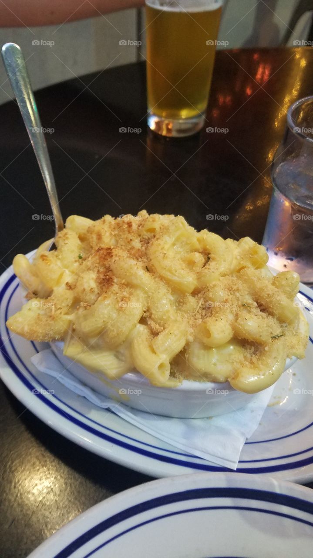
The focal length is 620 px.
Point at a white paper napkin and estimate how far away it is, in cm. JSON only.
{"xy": [175, 430], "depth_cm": 35.5}
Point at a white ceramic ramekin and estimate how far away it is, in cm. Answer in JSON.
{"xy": [163, 396], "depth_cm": 35.0}
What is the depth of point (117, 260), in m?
0.376
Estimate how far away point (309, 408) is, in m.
0.376
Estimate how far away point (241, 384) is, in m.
0.337
